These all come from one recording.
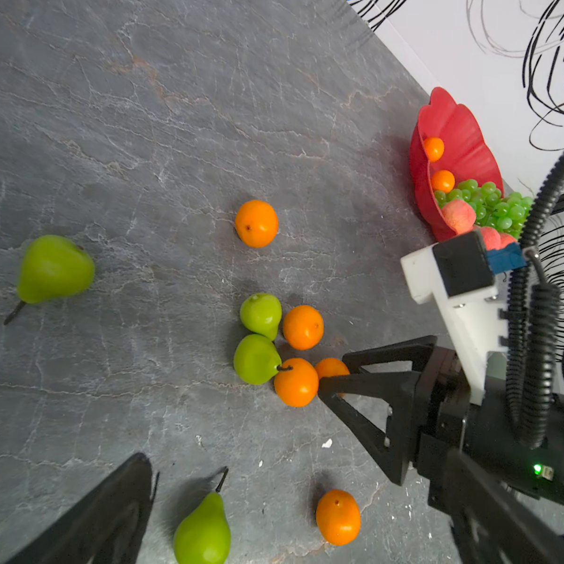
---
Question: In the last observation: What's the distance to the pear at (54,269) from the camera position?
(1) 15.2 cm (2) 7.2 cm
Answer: (1)

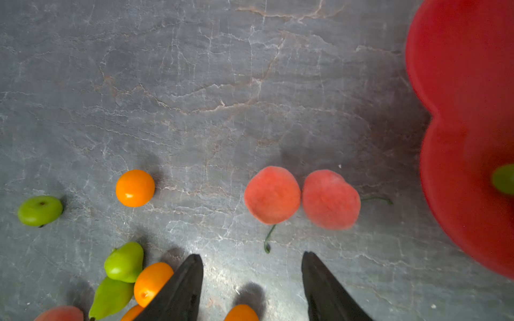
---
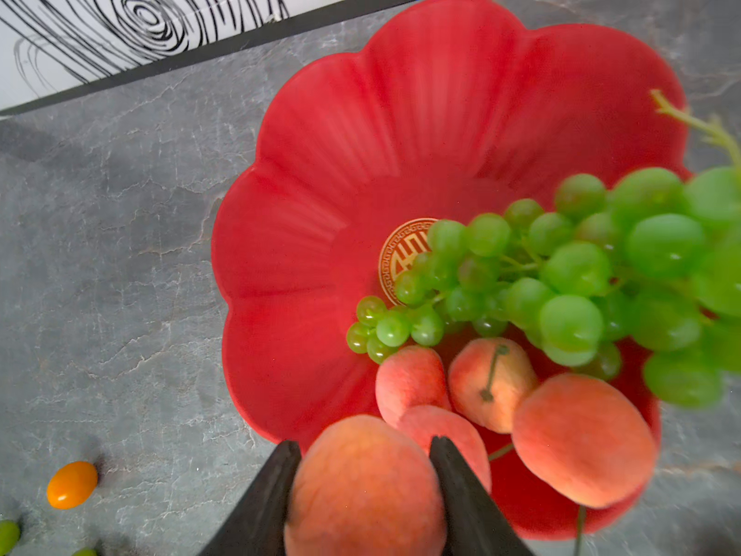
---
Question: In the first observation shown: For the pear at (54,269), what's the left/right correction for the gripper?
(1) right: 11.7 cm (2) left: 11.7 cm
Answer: (2)

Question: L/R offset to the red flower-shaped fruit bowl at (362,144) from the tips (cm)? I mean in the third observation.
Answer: right: 0.2 cm

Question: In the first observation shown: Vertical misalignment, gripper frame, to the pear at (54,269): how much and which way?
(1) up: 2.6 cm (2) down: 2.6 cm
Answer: (1)

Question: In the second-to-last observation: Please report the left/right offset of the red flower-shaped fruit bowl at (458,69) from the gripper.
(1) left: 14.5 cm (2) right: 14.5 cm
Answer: (2)

